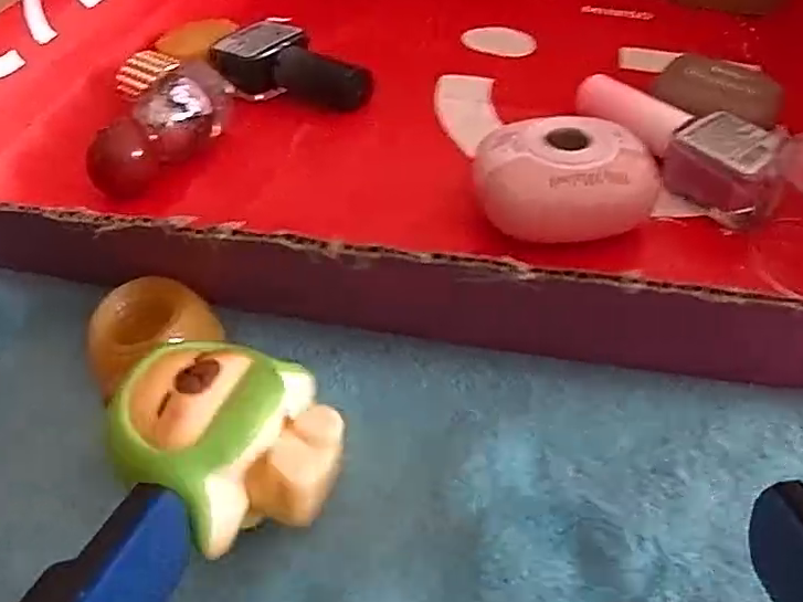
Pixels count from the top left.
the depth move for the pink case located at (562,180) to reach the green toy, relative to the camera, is closer
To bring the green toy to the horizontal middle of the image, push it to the right.
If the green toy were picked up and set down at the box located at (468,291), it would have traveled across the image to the right.
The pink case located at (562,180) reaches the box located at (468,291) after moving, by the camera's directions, 1.0 inches to the left, 1.1 inches down and 1.5 inches back.
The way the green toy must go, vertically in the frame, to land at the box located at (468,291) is up.
